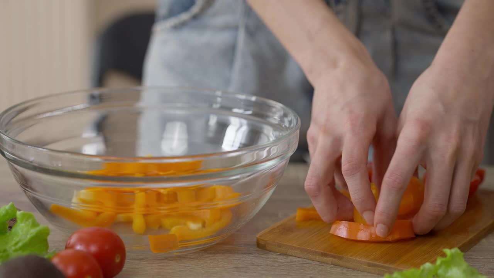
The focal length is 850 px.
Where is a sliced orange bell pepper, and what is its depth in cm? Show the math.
Pixel: (370, 231)
Endpoints: (330, 230), (414, 234)
Span in pixels = √((414 − 330)² + (234 − 230)²) = 84 px
Real span ≈ 7.0 cm
Depth = focal length × real span ÷ span in pixels = 850 × 7.0 ÷ 84 = 70.8 cm
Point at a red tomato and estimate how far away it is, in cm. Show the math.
Pixel: (100, 248)
Endpoints: (75, 231), (124, 264)
Span in pixels = √((124 − 75)² + (264 − 231)²) = 59 px
Real span ≈ 4.2 cm
Depth = focal length × real span ÷ span in pixels = 850 × 4.2 ÷ 59 = 60.5 cm
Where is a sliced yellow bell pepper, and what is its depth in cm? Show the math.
Pixel: (203, 231)
Endpoints: (170, 233), (231, 218)
Span in pixels = √((231 − 170)² + (233 − 218)²) = 63 px
Real span ≈ 5.0 cm
Depth = focal length × real span ÷ span in pixels = 850 × 5.0 ÷ 63 = 67.5 cm
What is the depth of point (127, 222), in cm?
67.3
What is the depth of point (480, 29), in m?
0.74
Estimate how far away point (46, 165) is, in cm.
63.8
